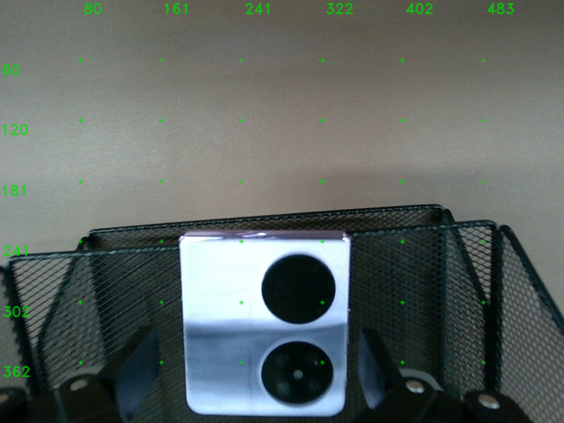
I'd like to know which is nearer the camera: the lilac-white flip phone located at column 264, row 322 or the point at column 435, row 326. The lilac-white flip phone located at column 264, row 322
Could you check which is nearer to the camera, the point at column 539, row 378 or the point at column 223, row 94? The point at column 539, row 378
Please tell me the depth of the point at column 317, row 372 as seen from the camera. Around 0.150 m
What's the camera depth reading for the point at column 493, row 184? Around 0.231 m
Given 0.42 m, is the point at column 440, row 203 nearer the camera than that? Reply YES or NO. YES
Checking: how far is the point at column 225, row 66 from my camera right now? Around 0.219 m
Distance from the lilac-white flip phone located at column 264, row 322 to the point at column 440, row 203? Around 0.153 m
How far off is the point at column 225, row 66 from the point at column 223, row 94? Around 0.018 m
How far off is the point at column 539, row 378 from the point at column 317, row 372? Around 0.098 m
